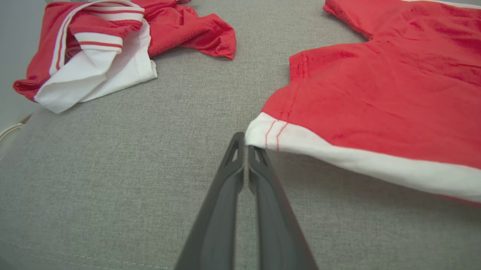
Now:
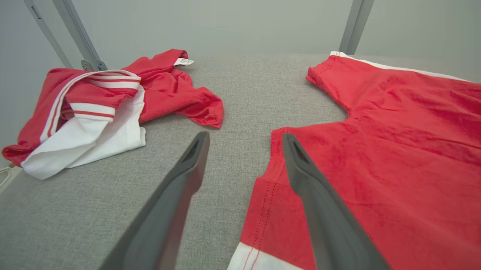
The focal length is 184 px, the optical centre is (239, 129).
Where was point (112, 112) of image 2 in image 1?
[120, 42]
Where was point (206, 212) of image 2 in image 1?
[225, 132]
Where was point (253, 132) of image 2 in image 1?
[268, 61]
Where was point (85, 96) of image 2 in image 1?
[90, 26]
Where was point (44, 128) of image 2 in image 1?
[51, 61]
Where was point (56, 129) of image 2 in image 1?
[64, 62]
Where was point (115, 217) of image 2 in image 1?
[136, 141]
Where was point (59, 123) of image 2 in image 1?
[66, 56]
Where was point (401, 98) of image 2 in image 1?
[424, 28]
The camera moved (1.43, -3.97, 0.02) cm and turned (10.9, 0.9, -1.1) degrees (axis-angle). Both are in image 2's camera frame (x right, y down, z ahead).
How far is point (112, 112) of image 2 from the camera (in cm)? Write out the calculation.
In image 1: (120, 42)
Lens distortion: small
Corrected for the turn = (120, 42) rotated by (-10.9, -0.9, 1.1) degrees = (125, 79)
Parallax in y = 79 - 112 = -33 px
Pixels from centre = 79 - 129 = -50 px
Depth = (focal length × move down - pixels from centre × move ahead) / parallax = (184 × (-3.97) - (-50) × 0.02) / (-33) = (-730.48 - (-1)) / (-33) = -729.48 / (-33) = 22.1 cm
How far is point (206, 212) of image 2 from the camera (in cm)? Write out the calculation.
In image 1: (225, 132)
Lens distortion: small
Corrected for the turn = (225, 132) rotated by (-10.9, -0.9, 1.1) degrees = (221, 167)
Parallax in y = 167 - 212 = -45 px
Pixels from centre = 167 - 129 = 38 px
Depth = (focal length × move down - pixels from centre × move ahead) / parallax = (184 × (-3.97) - 38 × 0.02) / (-45) = (-730.48 - 0.76) / (-45) = -731.24 / (-45) = 16.2 cm
